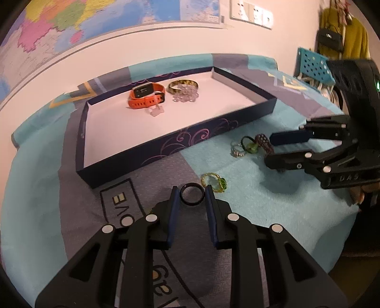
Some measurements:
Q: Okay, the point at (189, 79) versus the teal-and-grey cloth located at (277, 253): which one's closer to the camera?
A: the teal-and-grey cloth located at (277, 253)
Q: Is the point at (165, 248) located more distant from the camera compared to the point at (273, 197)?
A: no
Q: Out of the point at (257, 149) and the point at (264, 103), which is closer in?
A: the point at (257, 149)
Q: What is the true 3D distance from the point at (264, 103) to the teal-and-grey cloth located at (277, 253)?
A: about 201 mm
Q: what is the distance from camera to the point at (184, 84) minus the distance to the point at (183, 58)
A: about -56 mm
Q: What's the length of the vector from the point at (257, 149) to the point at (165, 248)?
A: about 148 mm
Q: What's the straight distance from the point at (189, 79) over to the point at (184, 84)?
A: about 19 mm
